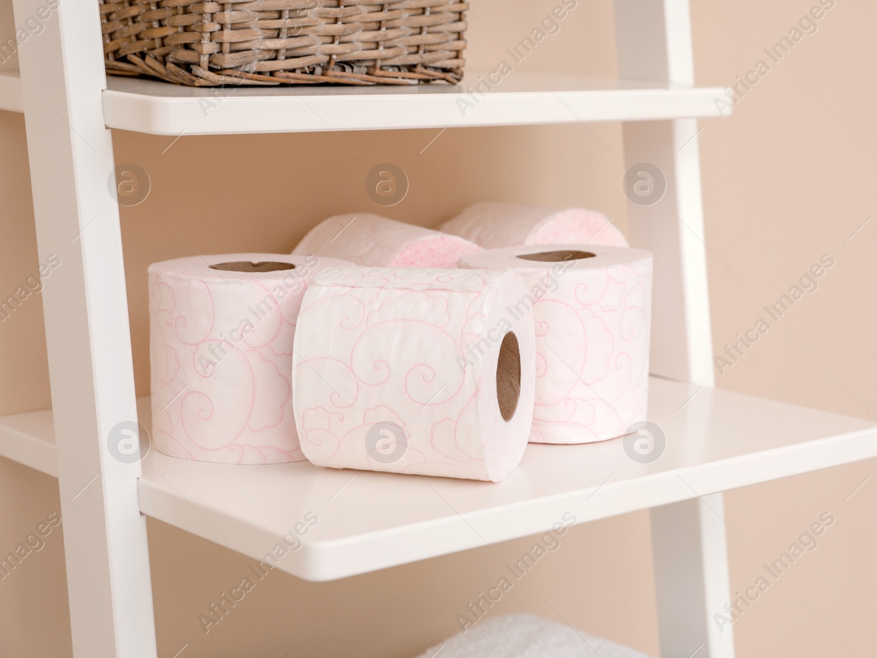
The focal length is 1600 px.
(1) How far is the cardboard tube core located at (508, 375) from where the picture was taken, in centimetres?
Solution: That's 80.1 cm.
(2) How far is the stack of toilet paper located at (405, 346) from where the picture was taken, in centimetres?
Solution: That's 74.4 cm.
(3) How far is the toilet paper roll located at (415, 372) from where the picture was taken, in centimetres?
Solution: That's 74.2 cm.
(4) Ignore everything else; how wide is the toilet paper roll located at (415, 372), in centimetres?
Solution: I'd estimate 9.6 cm.
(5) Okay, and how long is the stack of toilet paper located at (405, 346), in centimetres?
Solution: 24.5 cm, roughly.
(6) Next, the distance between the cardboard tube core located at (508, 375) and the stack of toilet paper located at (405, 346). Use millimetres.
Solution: Straight line: 76 mm.
